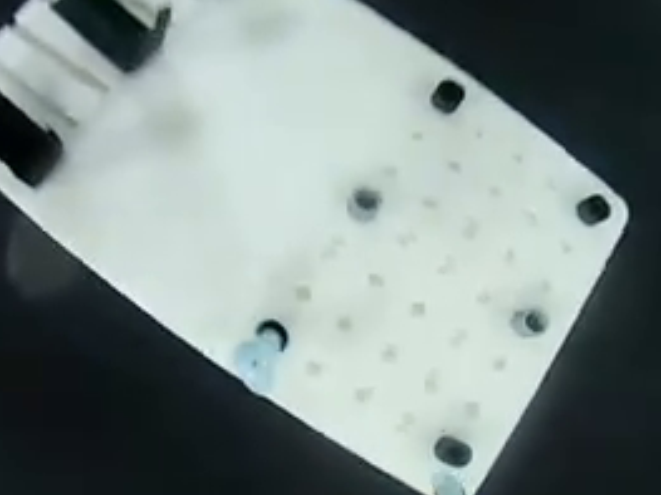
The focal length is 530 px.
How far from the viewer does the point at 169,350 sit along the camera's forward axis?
19.6cm

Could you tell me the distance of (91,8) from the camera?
19.0 cm

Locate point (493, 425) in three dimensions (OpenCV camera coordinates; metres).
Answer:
(0.064, 0.071, 0.196)

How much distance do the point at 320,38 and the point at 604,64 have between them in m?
0.146

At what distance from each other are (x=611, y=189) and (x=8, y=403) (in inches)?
11.29

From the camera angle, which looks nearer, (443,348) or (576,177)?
(443,348)

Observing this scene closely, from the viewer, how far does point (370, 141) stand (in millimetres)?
214

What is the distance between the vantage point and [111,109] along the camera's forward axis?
208 mm

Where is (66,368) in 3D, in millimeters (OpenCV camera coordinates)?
(-109, 43, 192)

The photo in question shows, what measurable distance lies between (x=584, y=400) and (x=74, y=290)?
221 millimetres

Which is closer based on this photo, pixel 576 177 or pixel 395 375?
pixel 395 375

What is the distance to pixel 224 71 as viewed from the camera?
0.215m

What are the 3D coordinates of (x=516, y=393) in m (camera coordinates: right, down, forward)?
(0.074, 0.059, 0.200)

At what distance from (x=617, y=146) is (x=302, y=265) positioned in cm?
16.3

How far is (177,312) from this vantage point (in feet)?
0.639

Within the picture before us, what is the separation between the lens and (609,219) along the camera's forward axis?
0.219m

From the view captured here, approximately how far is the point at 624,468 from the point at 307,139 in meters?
0.203

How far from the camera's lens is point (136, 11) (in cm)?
21.7

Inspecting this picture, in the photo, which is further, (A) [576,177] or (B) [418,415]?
(A) [576,177]

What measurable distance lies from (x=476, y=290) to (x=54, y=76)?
0.209 meters

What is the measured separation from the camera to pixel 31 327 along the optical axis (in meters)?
0.194
